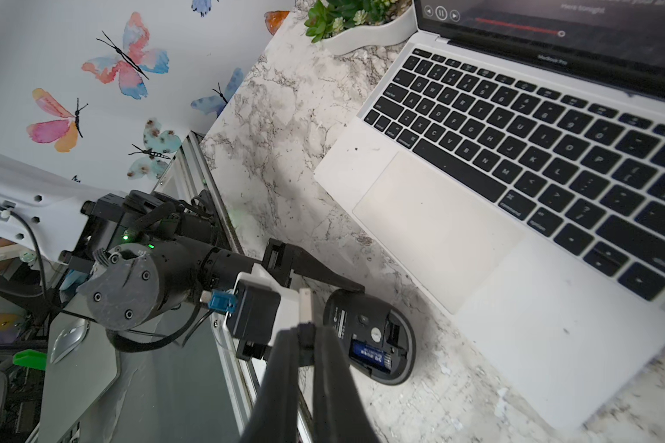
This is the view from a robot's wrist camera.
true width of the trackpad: 9 cm
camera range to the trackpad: 26 cm
